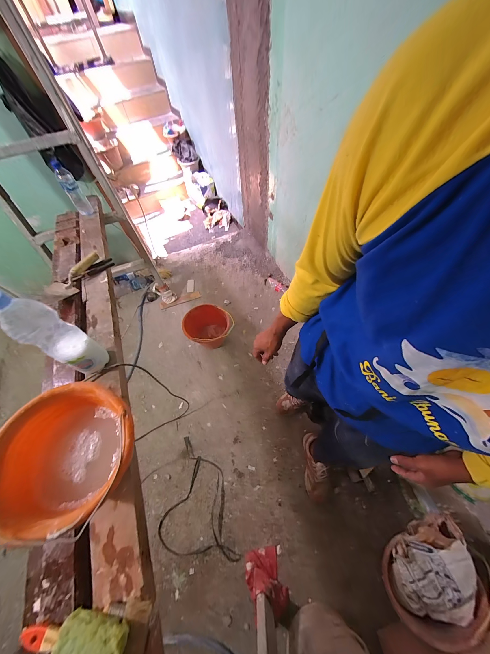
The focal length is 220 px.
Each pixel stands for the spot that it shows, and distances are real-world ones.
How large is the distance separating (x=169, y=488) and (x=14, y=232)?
1799 mm

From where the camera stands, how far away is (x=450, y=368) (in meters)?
0.201

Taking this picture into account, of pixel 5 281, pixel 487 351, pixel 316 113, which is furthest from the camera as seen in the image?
pixel 5 281

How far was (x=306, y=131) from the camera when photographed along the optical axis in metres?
0.981

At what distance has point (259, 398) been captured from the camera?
1310mm

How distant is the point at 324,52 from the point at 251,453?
1753 millimetres

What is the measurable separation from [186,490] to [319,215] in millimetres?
1296

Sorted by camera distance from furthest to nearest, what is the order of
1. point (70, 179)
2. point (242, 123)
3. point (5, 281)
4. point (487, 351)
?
point (5, 281) → point (242, 123) → point (70, 179) → point (487, 351)

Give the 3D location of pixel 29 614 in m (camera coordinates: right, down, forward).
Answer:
(-0.408, 0.541, 0.419)

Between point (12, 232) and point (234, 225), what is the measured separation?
174.1 cm

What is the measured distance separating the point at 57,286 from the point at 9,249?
44.39 inches

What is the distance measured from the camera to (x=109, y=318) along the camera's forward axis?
778 millimetres

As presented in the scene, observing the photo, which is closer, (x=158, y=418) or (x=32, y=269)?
(x=158, y=418)

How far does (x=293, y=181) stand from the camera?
49.53 inches

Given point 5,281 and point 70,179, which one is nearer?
point 70,179

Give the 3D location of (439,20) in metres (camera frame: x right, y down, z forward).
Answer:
(0.125, -0.197, 0.140)

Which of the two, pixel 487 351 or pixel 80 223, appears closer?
pixel 487 351

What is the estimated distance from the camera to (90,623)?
37.7 cm

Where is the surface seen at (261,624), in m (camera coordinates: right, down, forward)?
(0.056, 1.002, 0.749)

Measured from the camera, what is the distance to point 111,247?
5.928 feet

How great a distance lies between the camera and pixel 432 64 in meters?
0.137

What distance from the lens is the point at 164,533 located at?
3.308ft

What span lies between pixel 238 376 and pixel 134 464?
0.870 metres
